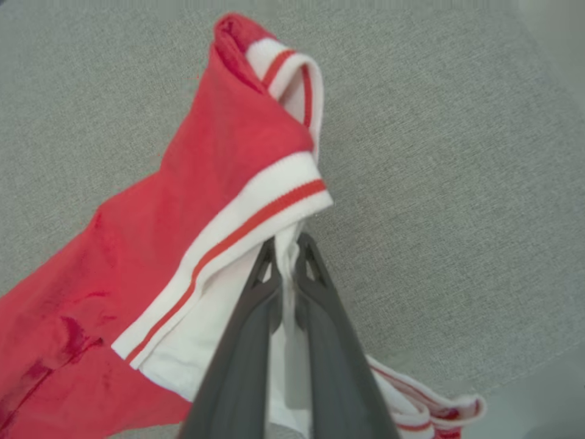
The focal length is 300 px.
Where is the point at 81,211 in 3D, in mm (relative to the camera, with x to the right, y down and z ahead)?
(-155, -6, 211)

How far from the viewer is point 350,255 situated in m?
0.190

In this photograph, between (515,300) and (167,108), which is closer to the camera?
(515,300)

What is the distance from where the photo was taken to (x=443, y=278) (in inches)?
7.30

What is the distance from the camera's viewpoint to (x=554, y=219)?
18.0 centimetres

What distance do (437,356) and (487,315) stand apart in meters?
0.038

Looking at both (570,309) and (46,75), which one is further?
(46,75)

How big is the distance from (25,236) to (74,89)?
0.119m

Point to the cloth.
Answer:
[228,165]

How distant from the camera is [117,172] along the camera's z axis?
210 millimetres

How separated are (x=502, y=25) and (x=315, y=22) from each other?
0.386 ft

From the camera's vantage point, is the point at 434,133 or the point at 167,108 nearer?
the point at 434,133

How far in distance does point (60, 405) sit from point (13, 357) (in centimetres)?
4.6

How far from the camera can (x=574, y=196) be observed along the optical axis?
17.9 centimetres

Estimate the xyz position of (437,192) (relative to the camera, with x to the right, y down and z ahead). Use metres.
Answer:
(0.088, -0.016, 0.187)

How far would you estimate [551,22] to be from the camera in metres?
0.190

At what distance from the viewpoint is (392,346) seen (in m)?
0.189

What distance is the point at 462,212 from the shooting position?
0.185 meters
